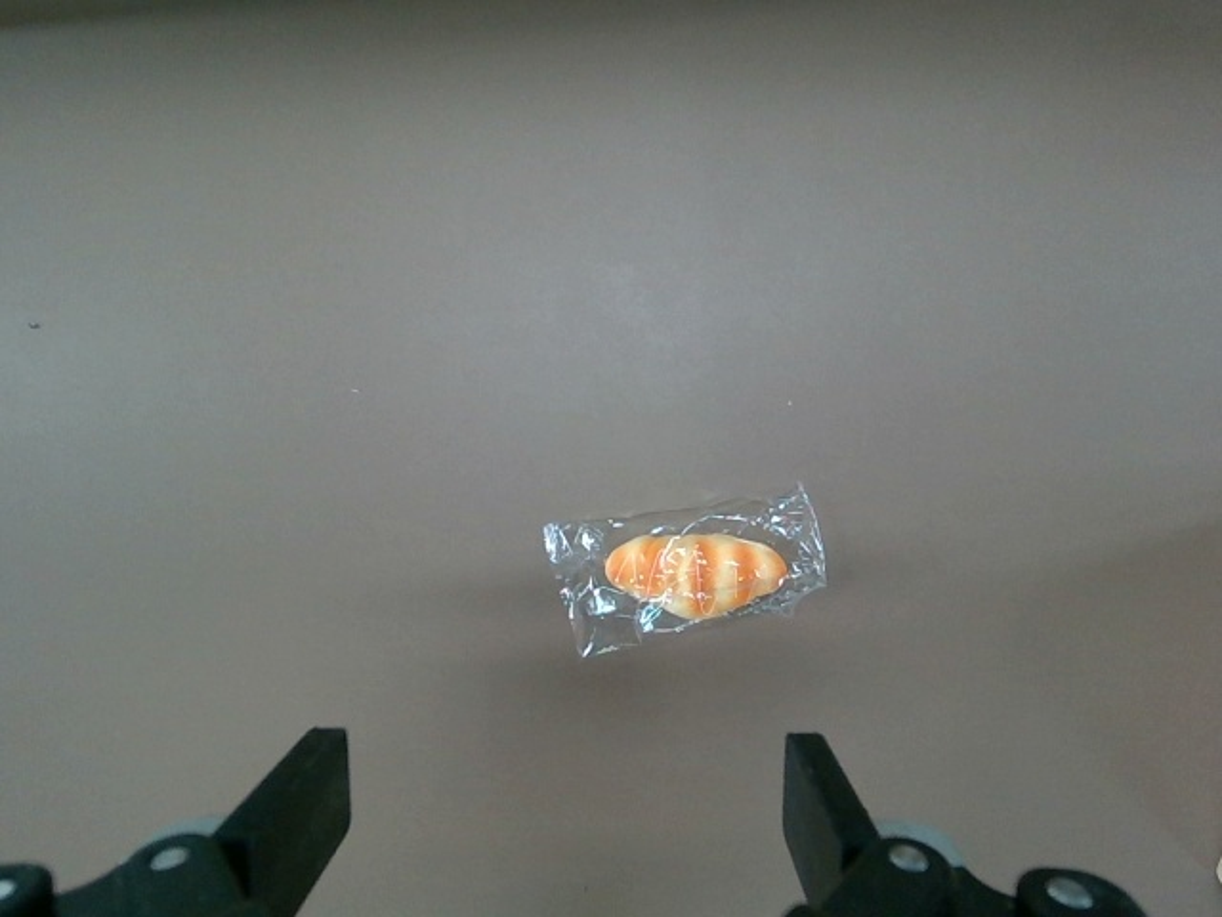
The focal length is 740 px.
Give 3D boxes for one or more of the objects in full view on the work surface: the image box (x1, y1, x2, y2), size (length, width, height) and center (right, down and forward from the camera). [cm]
1. plastic wrapped bread: [544, 485, 825, 655], [20.1, 9.9, 3.8], [5.7, 8.6, 54.3] cm

